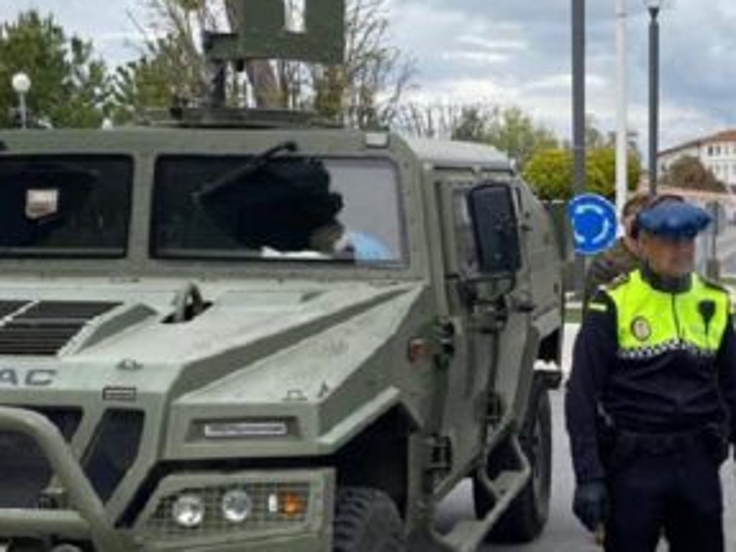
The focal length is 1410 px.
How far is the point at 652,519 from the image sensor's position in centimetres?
438

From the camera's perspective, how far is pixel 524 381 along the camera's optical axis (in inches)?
266

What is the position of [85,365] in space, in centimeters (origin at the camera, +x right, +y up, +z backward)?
(-75, -25, -391)

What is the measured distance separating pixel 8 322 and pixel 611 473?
6.24 feet

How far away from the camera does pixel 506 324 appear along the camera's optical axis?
6.12 meters

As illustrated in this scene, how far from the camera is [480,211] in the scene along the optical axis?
19.2ft

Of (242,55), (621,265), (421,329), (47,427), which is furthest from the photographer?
(621,265)

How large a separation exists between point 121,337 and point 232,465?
600 mm

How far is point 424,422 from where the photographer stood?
4.78m

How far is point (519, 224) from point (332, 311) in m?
2.15

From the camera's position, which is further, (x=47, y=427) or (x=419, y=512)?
(x=419, y=512)

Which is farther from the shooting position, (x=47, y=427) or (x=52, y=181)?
(x=52, y=181)

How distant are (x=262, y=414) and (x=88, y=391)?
1.51 ft

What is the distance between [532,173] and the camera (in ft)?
147

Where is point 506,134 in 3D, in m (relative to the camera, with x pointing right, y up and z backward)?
(6.80, 6.86, -69.14)

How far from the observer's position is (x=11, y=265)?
532 cm

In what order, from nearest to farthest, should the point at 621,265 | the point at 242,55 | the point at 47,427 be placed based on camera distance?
the point at 47,427
the point at 242,55
the point at 621,265

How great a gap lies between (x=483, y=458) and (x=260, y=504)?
247 cm

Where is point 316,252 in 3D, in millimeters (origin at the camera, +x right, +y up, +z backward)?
(-179, 80, -5181)

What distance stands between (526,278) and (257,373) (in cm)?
304

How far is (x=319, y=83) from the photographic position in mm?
27388

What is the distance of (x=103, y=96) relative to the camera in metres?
40.7

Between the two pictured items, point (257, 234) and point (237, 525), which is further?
point (257, 234)
